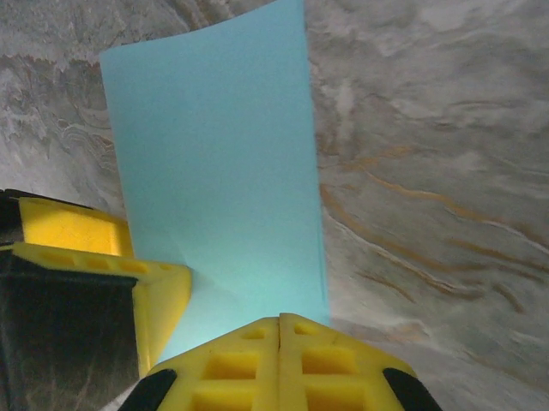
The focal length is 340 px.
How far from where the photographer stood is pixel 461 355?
9.0 centimetres

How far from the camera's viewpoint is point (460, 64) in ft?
0.251

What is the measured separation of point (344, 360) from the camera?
0.232ft

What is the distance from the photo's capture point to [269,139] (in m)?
0.114

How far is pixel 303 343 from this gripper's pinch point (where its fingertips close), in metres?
0.021

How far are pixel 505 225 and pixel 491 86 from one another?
0.032 meters

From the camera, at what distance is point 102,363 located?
0.334 feet

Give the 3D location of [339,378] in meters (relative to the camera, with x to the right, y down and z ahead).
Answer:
(0.012, 0.031, 0.060)

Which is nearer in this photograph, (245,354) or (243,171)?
(245,354)

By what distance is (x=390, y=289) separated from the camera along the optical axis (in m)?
0.099

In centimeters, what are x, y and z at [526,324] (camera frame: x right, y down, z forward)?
(6.0, 2.8, 7.9)

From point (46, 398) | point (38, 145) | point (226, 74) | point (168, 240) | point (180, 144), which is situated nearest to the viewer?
point (46, 398)

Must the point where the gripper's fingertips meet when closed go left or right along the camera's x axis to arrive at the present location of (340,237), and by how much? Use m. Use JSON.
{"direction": "right", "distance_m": 0.019}

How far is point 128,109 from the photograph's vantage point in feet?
0.533

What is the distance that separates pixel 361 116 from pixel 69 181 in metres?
0.208

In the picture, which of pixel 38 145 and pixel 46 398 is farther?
pixel 38 145

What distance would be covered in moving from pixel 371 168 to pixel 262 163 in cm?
4.0

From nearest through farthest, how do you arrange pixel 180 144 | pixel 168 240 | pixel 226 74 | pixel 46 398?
pixel 46 398, pixel 226 74, pixel 180 144, pixel 168 240

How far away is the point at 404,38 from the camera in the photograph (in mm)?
82

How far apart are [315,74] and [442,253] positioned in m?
0.062

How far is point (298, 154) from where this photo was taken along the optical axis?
10.9 cm

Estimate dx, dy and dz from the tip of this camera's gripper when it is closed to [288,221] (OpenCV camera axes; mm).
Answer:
(3, -30, 24)

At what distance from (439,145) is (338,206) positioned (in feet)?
0.110

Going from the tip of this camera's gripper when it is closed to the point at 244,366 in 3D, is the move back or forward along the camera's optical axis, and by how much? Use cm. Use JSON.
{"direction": "back", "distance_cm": 2.1}

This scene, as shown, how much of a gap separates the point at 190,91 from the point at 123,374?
0.104 meters

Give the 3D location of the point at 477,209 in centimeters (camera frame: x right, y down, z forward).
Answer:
(4.9, 0.1, 8.1)

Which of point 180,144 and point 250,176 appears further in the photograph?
point 180,144
